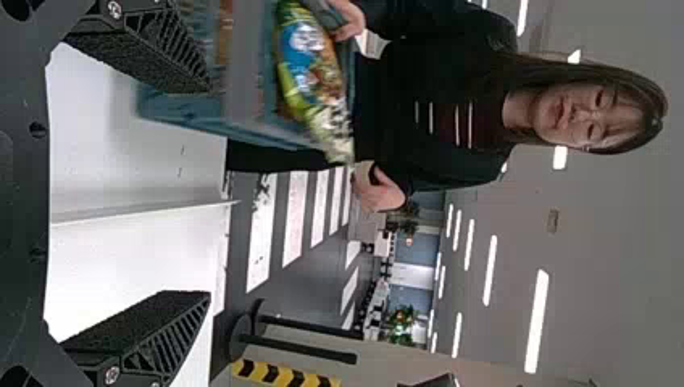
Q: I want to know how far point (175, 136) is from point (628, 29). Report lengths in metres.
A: Best guess: 3.70 m.
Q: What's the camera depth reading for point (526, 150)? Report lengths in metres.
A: Maybe 5.15 m.
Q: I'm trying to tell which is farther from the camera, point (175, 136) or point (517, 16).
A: That would be point (517, 16).
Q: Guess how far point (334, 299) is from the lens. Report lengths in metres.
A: Its depth is about 6.14 m.
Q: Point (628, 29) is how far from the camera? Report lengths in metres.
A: That's 2.86 m.
